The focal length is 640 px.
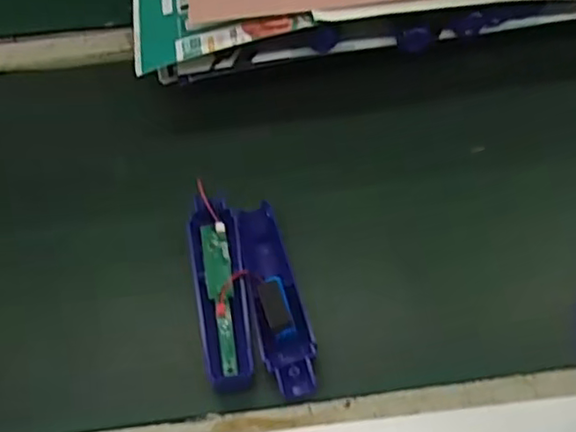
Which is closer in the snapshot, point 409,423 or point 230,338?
point 409,423

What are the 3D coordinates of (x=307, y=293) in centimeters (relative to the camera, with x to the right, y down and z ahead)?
(1.7, 6.7, 54.8)

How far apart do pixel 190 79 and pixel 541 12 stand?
342 mm

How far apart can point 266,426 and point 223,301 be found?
10.4 centimetres

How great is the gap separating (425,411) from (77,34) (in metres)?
0.552

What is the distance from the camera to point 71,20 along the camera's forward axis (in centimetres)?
106.2

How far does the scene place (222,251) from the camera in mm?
511

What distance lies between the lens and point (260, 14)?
0.586 meters

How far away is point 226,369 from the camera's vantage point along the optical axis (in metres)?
0.449

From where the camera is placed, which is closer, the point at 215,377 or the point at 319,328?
the point at 215,377

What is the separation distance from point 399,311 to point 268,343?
0.469 feet

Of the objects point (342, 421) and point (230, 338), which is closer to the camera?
point (342, 421)

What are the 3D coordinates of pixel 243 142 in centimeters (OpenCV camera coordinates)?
(-4.2, -6.8, 59.7)

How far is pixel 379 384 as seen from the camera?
1.747 feet

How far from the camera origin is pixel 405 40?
0.590 m

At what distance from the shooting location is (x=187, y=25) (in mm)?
598

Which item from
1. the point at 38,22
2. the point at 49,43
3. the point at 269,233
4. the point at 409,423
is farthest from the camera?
the point at 38,22

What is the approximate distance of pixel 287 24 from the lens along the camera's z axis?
57.4 cm

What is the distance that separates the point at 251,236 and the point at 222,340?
0.301 feet

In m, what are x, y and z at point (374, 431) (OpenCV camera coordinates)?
(0.057, 0.143, 0.415)

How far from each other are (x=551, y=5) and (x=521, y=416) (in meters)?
0.401

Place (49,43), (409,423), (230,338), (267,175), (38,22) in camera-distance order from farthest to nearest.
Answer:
(38,22), (49,43), (267,175), (230,338), (409,423)

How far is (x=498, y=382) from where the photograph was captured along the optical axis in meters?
0.429
